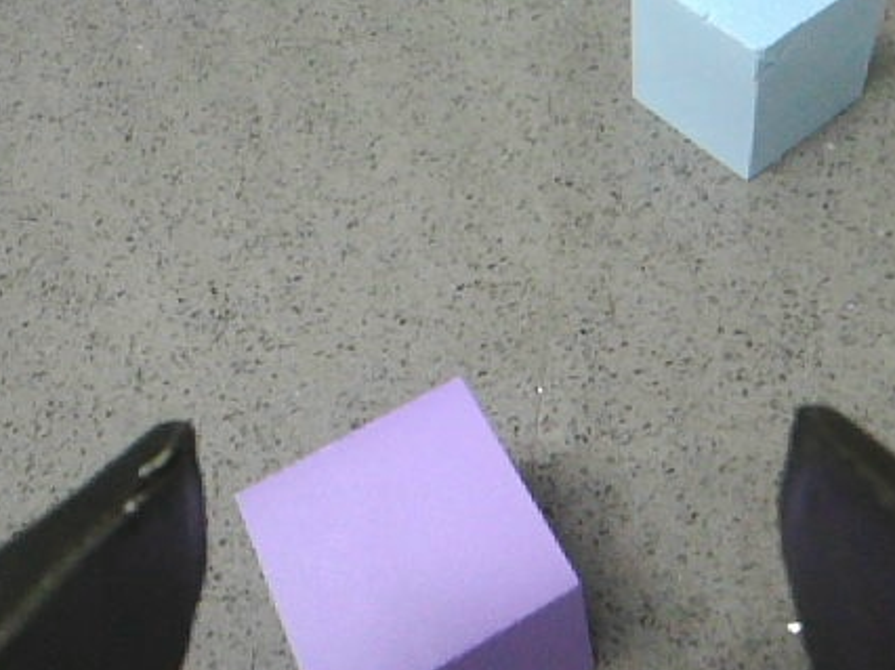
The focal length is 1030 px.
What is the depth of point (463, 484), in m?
0.24
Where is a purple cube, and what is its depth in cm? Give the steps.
Location: (425, 589)
Edge pixels: (292, 649), (543, 518)
Apparent size = √((543 - 292)² + (649 - 518)²) = 283 px
Physical size ≈ 6.1 cm
Distance from the camera = focal length × physical size / apparent size = 1030 × 6.1 / 283 = 22.2 cm
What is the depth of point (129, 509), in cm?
9.9
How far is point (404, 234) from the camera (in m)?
0.37
